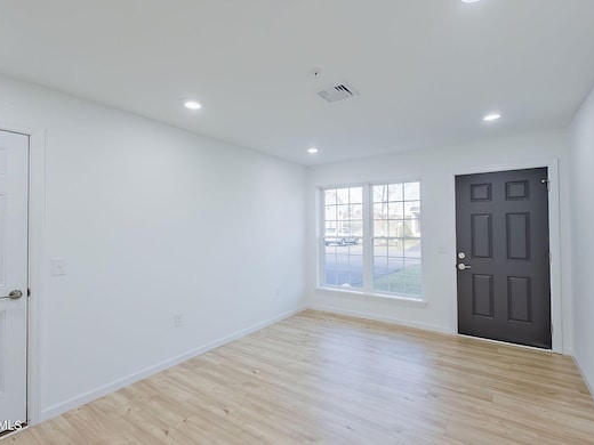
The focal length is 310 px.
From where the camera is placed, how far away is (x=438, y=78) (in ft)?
7.48

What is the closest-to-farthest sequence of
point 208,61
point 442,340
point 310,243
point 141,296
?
point 208,61, point 141,296, point 442,340, point 310,243

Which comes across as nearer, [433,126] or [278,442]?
[278,442]

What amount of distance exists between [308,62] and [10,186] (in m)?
2.29

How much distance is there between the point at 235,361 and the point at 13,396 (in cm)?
181

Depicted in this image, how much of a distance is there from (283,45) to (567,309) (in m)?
4.00

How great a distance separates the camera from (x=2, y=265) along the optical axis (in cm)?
221

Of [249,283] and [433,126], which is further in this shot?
[249,283]

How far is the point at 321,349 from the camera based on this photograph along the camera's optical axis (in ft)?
12.0

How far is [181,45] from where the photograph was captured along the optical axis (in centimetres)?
187

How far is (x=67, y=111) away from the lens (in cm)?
252

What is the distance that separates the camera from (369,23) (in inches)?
65.9

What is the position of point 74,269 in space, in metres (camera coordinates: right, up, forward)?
(-1.82, -0.39, 2.55)

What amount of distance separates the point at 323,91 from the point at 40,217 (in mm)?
2387

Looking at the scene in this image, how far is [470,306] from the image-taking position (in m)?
4.03

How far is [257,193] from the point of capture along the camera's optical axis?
4.47m

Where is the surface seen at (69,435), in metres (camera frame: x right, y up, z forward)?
(-1.60, -1.50, 2.18)

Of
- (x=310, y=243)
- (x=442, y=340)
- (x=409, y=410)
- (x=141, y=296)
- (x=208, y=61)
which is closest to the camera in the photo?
(x=208, y=61)

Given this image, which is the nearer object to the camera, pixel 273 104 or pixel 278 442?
pixel 278 442

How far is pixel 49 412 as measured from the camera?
2.36m

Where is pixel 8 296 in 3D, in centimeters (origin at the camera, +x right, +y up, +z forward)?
(-206, -53, 223)

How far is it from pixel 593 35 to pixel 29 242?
393cm

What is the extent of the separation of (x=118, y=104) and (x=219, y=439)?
2.81 m
